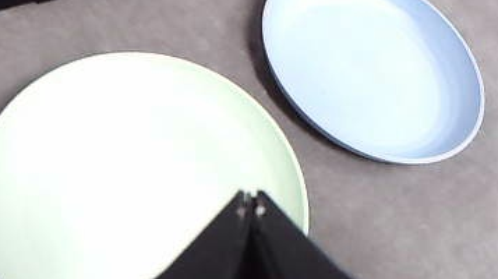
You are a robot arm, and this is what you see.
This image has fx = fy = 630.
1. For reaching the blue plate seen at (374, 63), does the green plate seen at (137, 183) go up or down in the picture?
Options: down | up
up
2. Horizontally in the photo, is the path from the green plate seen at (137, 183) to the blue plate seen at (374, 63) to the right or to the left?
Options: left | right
right
